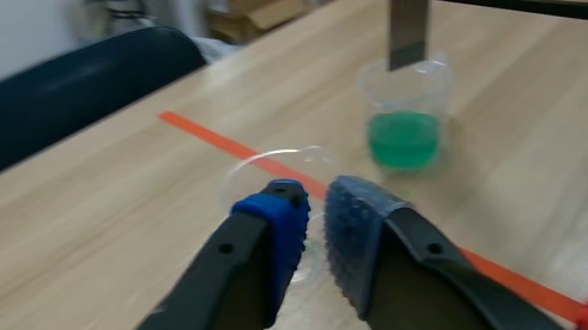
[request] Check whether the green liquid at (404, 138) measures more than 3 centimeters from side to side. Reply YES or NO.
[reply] YES
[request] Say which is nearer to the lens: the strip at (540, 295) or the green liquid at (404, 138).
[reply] the strip
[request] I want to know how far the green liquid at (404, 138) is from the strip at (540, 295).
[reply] around 0.185 meters
